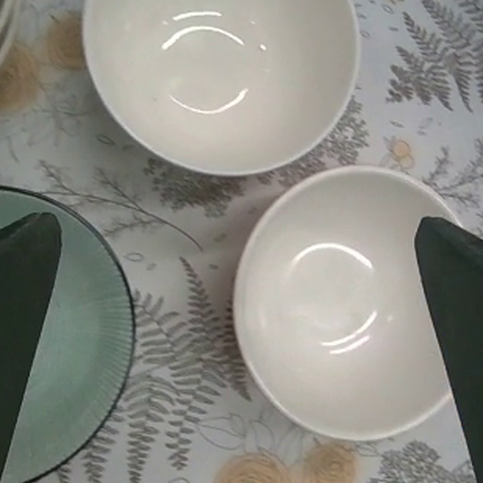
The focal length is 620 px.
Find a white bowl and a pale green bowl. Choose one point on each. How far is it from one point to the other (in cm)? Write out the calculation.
White bowl: pixel (221, 33), depth ≈ 30.2 cm
Pale green bowl: pixel (86, 343), depth ≈ 26.4 cm
Gap across the image ≈ 15.2 cm
Depth gap = 30.2 - 26.4 = 3.8 cm
Total distance = √(gap across the image² + depth gap²) = √(15.2² + 3.8²) = 15.7 cm
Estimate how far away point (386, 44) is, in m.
0.343
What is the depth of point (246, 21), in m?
0.298
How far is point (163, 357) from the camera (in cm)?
29.4
